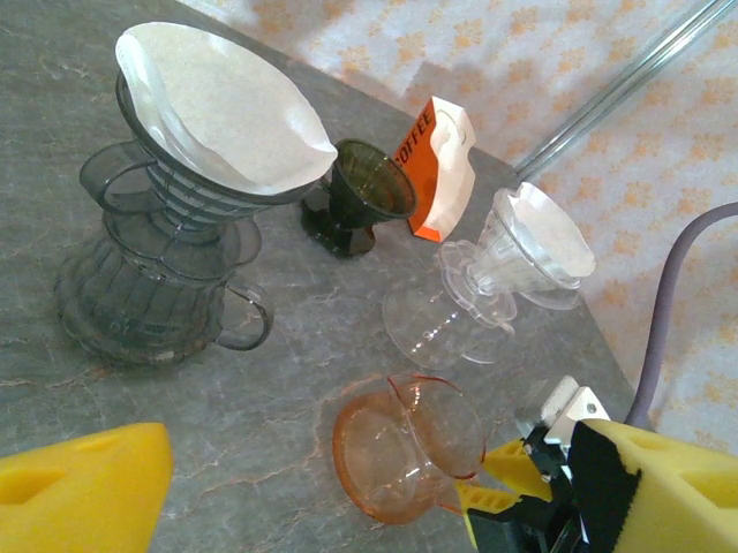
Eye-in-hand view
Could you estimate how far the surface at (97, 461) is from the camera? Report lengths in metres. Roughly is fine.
Approximately 0.07 metres.
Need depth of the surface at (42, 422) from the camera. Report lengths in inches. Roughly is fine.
Around 10 inches.
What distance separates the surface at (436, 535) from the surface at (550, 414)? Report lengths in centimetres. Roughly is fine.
I'd say 19 centimetres.
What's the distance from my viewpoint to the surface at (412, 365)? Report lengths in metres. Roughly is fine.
The camera is 0.47 metres from the surface at (412, 365).
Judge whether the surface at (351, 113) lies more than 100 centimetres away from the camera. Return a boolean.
False
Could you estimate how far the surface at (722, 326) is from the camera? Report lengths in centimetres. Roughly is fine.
Estimated at 70 centimetres.
